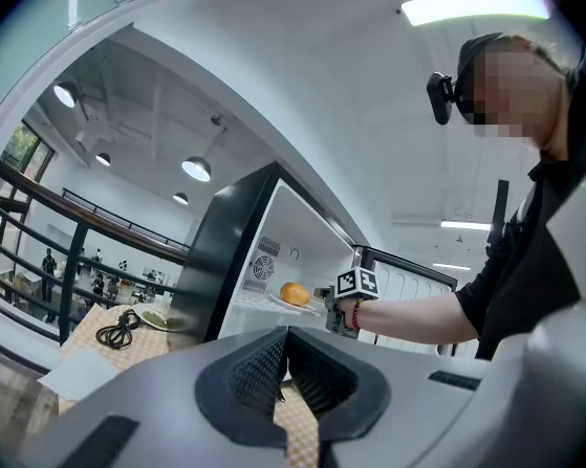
- the surface at 291,215 or the surface at 253,213 in front: the surface at 253,213
- the surface at 417,327 camera range: 0.22 meters
- range to the surface at 194,146: 2.85 meters
- viewer distance to the surface at 366,163: 2.58 meters
